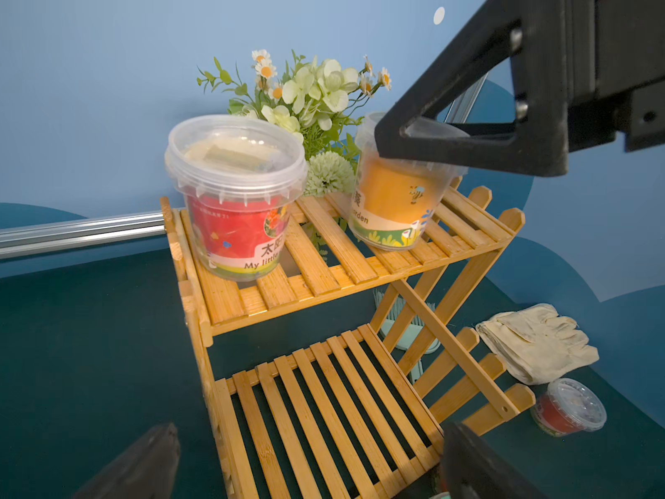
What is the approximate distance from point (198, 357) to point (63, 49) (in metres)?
0.418

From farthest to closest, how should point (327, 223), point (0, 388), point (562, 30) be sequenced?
1. point (0, 388)
2. point (327, 223)
3. point (562, 30)

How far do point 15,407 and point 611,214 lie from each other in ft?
3.065

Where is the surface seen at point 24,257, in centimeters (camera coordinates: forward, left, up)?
(39.6, 48.2, -1.0)

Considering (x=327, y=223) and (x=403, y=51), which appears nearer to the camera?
(x=327, y=223)

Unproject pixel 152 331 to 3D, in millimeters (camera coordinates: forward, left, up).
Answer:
(393, 273, -116)

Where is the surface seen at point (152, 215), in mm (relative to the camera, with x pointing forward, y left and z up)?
(481, 324, 56)

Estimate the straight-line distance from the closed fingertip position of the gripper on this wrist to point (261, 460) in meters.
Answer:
0.288

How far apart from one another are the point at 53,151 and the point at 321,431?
51.7 cm

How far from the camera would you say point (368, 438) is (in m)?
0.351

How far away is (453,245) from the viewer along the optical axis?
0.239 meters

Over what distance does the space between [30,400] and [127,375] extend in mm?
103

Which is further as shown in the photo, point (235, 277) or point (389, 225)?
point (389, 225)

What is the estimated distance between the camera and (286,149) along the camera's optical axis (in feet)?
0.499

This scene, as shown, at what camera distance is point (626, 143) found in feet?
0.291

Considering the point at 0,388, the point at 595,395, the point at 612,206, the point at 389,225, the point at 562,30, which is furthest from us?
the point at 612,206

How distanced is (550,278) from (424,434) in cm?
44.8

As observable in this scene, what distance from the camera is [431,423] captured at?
38.6cm

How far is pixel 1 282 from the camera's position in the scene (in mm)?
388

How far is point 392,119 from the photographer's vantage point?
0.140 metres

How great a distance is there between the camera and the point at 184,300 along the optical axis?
4.98 inches

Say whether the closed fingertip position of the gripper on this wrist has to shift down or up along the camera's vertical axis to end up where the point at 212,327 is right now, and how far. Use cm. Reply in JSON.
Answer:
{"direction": "up", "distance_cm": 1.8}

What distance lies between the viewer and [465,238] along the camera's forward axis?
252 millimetres

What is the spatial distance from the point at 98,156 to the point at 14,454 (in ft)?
1.205

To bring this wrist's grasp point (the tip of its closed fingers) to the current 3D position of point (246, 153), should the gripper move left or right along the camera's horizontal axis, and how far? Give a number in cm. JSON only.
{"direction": "left", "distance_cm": 3.8}

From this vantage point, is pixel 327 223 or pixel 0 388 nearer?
pixel 327 223

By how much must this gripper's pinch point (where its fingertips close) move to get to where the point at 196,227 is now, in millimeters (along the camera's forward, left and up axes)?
(55, 66, 68)
